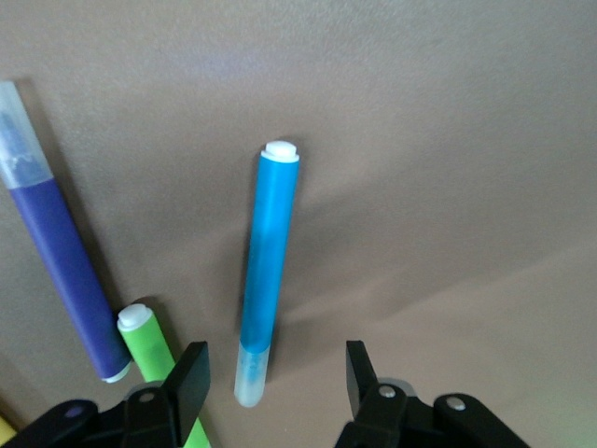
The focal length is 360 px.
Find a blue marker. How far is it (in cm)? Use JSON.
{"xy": [278, 161], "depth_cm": 13.8}
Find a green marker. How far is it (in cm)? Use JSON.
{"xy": [142, 333], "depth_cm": 16.0}
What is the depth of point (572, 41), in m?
0.147
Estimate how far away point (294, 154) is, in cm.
14.4
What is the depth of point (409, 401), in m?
0.112
